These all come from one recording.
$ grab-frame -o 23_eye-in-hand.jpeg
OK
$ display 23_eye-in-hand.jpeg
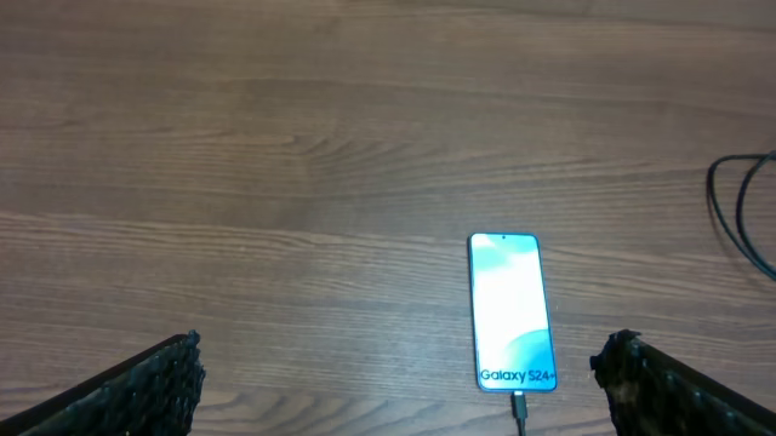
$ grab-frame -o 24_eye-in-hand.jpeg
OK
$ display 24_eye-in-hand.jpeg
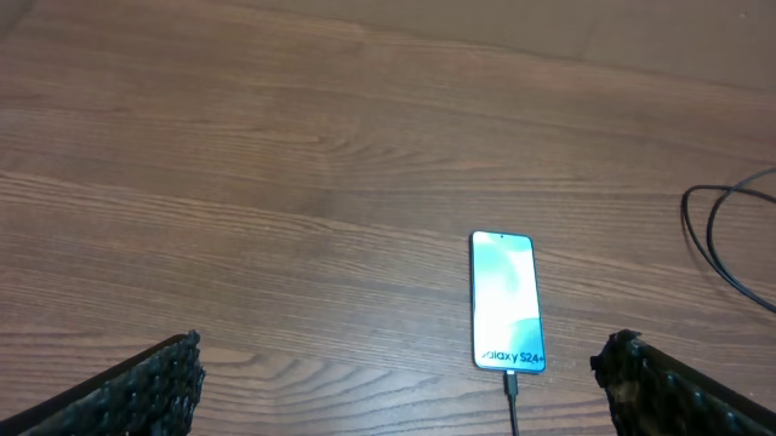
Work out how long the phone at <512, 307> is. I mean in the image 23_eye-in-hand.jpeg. around 0.155m
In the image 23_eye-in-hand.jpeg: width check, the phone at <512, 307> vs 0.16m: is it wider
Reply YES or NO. NO.
